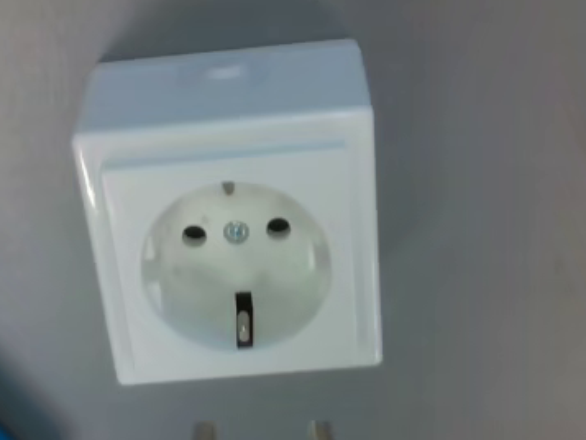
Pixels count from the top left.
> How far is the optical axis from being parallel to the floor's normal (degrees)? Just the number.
26
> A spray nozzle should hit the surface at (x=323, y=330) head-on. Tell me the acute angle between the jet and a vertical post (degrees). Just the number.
7
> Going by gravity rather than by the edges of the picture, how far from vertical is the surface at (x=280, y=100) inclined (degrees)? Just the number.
1
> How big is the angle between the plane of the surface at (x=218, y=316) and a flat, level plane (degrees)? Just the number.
67
